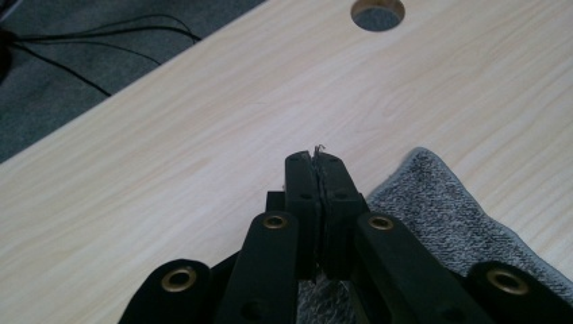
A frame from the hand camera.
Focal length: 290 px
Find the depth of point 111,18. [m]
1.266 meters
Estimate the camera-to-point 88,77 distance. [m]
1.162 meters
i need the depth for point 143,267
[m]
0.215 meters
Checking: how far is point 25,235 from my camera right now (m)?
0.235 meters
